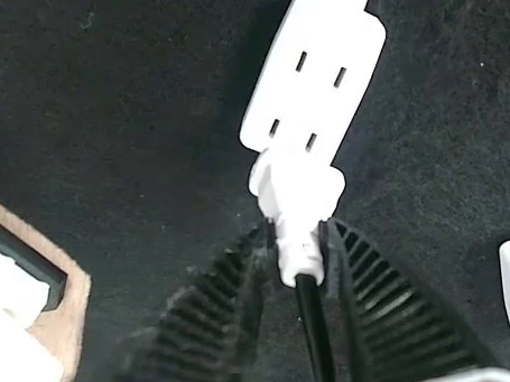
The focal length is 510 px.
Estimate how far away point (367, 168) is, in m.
0.179
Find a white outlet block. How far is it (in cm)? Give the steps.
Location: (325, 52)
Edge pixels: (270, 50), (366, 88)
Size in the image = √((366 − 270)² + (88 − 50)²) = 103 px
Physical size ≈ 3.0 cm
Distance from the camera = focal length × physical size ÷ size in the image = 510 × 3.0 ÷ 103 = 14.9 cm
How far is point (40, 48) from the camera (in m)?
0.155
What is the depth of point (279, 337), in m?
0.211
